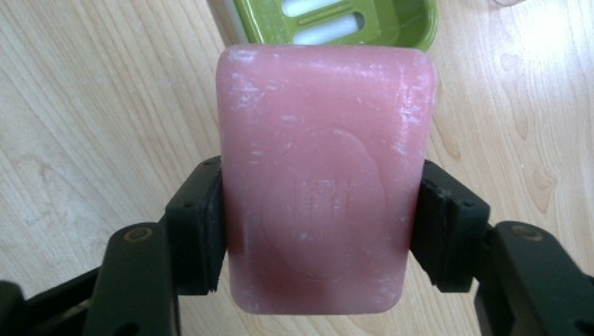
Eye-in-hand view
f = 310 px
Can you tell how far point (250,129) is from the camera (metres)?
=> 0.063
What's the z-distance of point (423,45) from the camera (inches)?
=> 5.6
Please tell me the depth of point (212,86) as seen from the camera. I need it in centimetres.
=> 16.0
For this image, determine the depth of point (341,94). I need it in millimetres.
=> 60
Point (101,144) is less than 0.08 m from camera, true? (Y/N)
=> N.
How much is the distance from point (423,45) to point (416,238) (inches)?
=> 4.1
